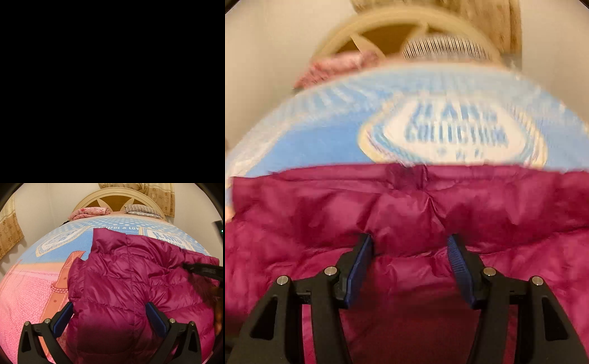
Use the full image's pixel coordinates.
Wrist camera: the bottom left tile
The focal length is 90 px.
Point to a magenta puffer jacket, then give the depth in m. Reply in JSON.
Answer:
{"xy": [118, 273], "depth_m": 0.116}

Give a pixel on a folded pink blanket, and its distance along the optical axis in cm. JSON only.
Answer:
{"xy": [90, 212], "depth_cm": 85.4}

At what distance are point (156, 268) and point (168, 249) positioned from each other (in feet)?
0.17

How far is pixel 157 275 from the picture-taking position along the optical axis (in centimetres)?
12.5

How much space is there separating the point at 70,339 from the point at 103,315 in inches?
2.17

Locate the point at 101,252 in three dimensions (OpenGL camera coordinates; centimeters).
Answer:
(-1.2, 4.3, -14.0)

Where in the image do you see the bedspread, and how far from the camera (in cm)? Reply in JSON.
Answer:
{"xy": [41, 280], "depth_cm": 17.5}

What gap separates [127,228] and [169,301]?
16.88 inches

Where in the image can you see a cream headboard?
[115, 198]

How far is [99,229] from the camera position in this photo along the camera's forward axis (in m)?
0.14

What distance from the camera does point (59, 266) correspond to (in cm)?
20.6

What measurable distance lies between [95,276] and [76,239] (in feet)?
0.98

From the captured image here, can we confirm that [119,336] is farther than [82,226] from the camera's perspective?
No

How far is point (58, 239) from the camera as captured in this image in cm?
37.0

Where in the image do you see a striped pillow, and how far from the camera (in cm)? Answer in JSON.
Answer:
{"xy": [140, 209], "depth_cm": 90.2}

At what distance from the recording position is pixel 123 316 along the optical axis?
0.280 feet

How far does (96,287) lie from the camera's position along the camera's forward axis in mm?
101

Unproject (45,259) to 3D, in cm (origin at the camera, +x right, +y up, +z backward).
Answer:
(-23.5, 6.7, -24.5)

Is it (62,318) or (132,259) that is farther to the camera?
(132,259)

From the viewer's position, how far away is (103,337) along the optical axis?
73 mm

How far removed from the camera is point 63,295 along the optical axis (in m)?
0.15

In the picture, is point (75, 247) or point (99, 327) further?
point (75, 247)
